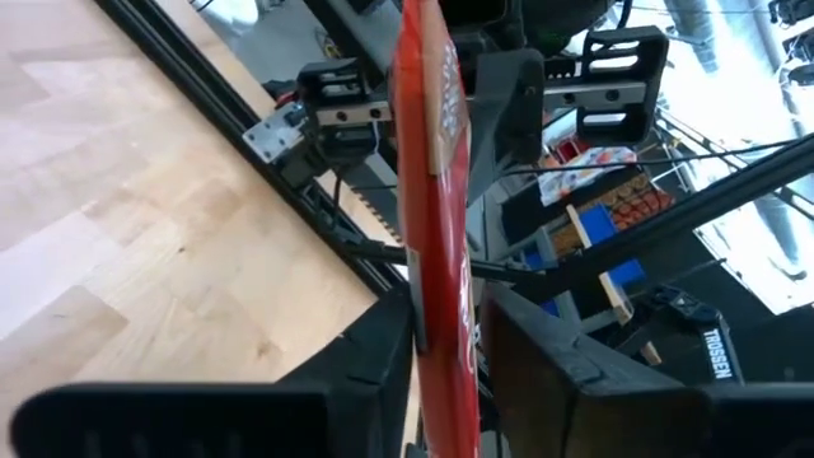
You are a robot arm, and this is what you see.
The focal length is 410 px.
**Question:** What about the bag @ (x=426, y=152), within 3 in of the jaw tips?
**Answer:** Yep

